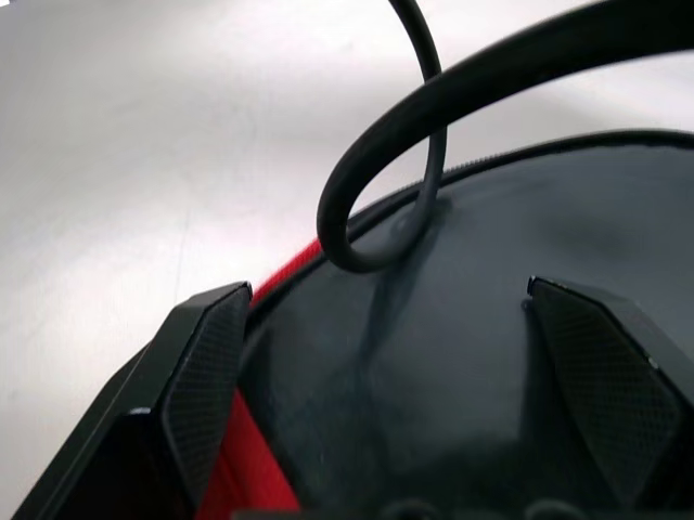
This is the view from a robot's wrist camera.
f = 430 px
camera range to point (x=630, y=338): 6.8 cm.
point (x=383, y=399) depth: 9.3 cm.
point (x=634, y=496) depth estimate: 6.5 cm.
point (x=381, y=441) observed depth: 8.8 cm.
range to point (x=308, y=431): 9.0 cm.
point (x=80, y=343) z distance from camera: 11.9 cm.
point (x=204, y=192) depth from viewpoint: 15.7 cm.
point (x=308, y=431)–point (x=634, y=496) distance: 5.8 cm.
